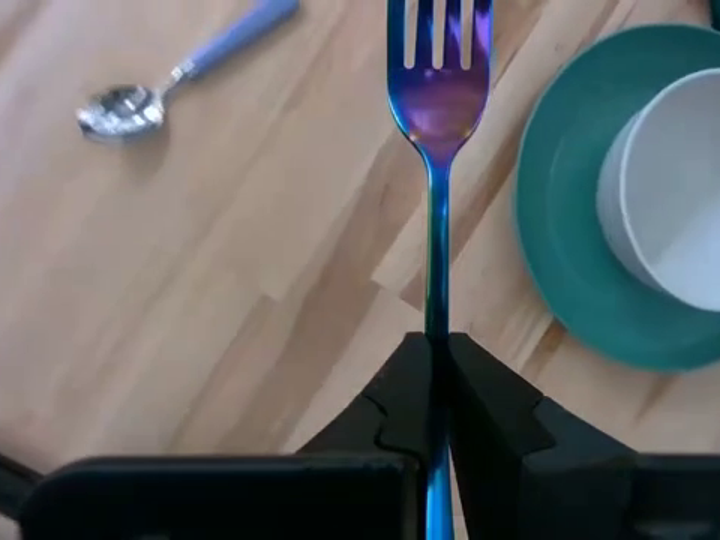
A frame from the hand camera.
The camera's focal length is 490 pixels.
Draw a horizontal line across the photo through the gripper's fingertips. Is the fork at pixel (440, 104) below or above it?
Above.
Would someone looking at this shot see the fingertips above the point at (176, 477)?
Yes.
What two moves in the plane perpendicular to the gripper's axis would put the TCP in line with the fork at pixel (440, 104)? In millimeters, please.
Left by 1 mm, up by 54 mm.
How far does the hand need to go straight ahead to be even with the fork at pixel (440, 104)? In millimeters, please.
About 18 mm.
